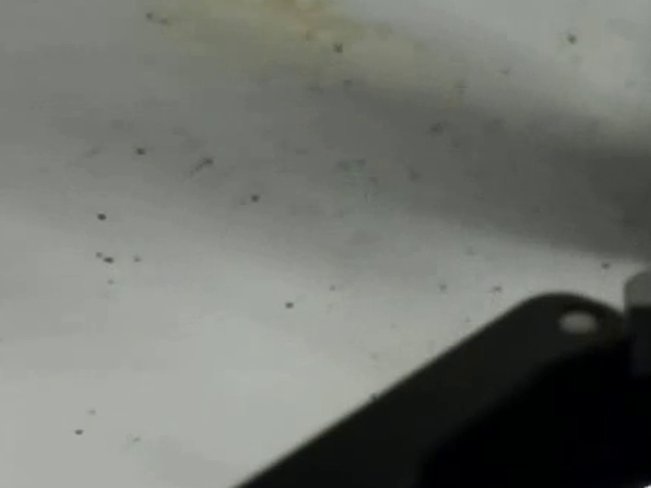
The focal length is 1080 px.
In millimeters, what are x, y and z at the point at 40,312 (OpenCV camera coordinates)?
(-51, 12, 220)

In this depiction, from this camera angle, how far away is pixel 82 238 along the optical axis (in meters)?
0.21

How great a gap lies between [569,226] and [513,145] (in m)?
0.02

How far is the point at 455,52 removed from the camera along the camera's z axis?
0.530ft

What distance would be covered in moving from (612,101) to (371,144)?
40mm

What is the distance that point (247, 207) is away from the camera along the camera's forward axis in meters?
0.19

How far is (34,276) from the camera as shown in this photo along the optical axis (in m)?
0.21

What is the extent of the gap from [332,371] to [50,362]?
0.06 m

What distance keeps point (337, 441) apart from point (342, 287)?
9.3cm

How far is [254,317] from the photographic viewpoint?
0.21 meters

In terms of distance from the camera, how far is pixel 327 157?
0.18 meters

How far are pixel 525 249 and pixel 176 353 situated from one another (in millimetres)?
73

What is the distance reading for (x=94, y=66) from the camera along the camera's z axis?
0.18 metres

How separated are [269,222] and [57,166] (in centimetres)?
3.7

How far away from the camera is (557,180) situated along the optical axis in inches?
6.69

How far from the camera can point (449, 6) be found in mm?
158

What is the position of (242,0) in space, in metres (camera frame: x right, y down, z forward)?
(-0.012, -0.037, 0.167)

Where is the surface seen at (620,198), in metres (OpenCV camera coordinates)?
(0.047, -0.007, 0.168)
